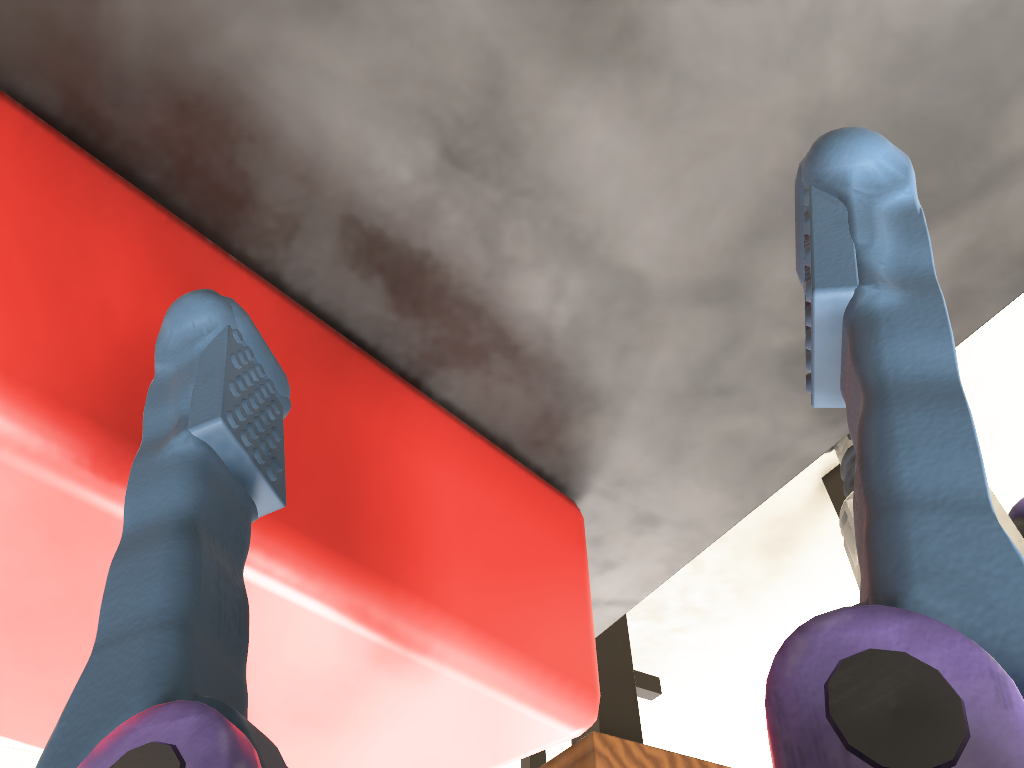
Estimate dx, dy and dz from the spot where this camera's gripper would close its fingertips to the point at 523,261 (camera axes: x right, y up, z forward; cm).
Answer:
(0.3, 2.0, 9.8)

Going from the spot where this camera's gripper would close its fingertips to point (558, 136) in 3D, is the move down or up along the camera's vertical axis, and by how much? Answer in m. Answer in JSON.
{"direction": "up", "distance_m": 0.052}

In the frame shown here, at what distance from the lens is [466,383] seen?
0.266m

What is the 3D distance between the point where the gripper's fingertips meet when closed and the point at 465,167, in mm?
90

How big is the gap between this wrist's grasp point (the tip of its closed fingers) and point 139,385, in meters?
0.100

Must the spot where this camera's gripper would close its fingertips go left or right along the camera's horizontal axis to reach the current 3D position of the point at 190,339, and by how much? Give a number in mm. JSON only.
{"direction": "left", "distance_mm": 57}

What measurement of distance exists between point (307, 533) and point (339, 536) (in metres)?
0.010

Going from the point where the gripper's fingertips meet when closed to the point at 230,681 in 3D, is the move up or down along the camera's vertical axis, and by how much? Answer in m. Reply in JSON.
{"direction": "down", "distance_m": 0.056}

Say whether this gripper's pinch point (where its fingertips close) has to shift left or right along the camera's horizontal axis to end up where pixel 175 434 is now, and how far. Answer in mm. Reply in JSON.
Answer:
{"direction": "left", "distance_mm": 51}

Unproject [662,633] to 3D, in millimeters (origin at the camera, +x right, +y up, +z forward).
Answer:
(394, -654, 1855)

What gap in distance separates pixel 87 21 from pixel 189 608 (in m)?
0.174

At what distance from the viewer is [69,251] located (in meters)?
0.177

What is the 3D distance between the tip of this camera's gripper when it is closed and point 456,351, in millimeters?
124

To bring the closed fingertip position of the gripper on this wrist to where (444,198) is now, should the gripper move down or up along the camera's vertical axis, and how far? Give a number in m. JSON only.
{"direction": "up", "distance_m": 0.037}

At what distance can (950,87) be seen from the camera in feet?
0.642

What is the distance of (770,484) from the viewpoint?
30.3 cm

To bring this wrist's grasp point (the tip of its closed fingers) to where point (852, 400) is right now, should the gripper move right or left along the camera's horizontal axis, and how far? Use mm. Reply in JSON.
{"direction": "right", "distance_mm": 43}

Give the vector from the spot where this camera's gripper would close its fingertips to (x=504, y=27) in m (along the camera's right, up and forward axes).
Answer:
(-0.002, 0.074, 0.052)

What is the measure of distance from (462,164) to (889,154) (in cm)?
13.0

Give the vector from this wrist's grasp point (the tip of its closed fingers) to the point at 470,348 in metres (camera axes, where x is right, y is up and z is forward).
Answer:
(-0.015, -0.007, 0.121)
